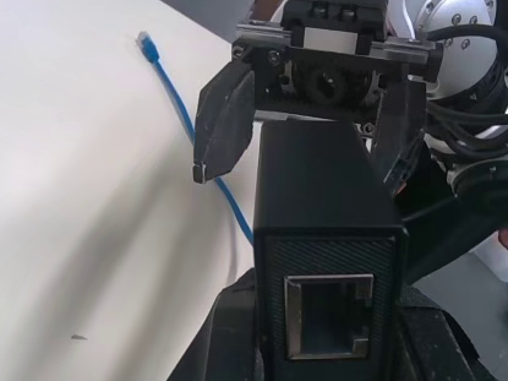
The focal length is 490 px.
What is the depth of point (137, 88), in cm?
40.0
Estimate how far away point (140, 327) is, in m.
0.23
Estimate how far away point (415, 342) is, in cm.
7.0
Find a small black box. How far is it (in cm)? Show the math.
Pixel: (329, 234)
Edges: (257, 311), (391, 311)
Apparent size = 391 − 257 = 134 px
Actual size ≈ 2.0 cm
Distance = focal length × actual size / apparent size = 490 × 2.0 / 134 = 7.3 cm
